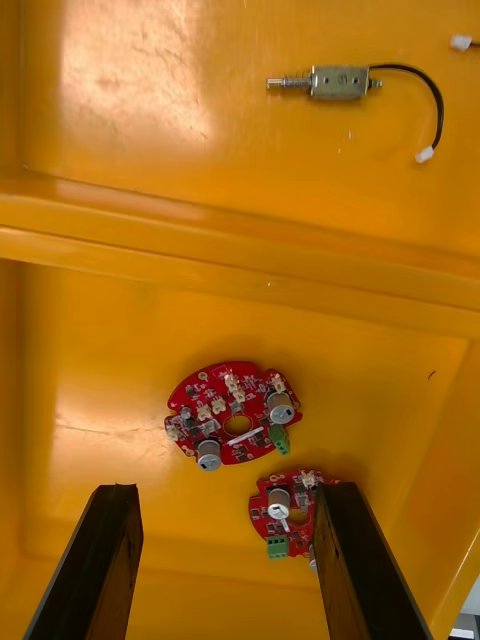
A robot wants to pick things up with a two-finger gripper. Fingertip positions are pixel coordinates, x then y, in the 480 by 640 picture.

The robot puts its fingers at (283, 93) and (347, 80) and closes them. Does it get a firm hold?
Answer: No

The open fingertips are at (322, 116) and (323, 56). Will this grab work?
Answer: Yes

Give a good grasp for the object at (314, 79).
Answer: [[313, 121], [317, 50]]

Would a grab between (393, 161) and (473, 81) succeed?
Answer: No

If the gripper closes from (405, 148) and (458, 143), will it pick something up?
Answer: No

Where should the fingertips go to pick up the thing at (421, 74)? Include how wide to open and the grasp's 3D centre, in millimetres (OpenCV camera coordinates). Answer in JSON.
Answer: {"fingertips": [[400, 116], [456, 70]], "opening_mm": 36, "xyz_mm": [110, -120, 216]}

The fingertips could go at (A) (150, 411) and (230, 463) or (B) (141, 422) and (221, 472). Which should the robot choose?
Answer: A

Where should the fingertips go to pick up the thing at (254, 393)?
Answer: [[184, 469], [295, 427]]

